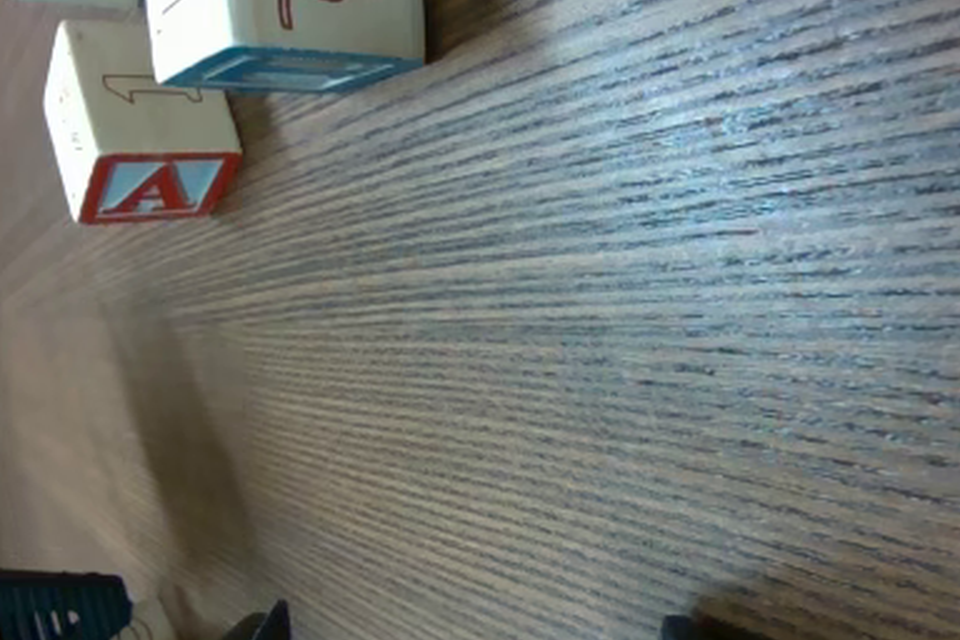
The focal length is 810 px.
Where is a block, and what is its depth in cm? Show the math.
Position in the image: (146, 133)
Opposite edges: (136, 24), (147, 222)
Size in pixels = √((147 - 136)² + (222 - 24)²) = 198 px
Real size ≈ 4.0 cm
Depth = focal length · real size / size in pixels = 810 · 4.0 / 198 = 16.4 cm
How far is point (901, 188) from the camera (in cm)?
6.7
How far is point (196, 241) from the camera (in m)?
0.197
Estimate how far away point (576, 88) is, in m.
0.093
